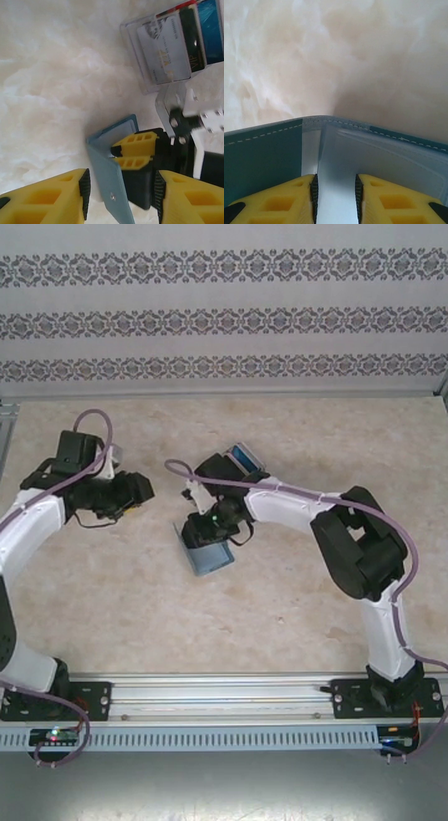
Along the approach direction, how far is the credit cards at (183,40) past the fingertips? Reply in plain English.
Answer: Around 0.195 m forward.
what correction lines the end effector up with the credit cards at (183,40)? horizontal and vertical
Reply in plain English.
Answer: About 0.079 m right and 0.044 m up.
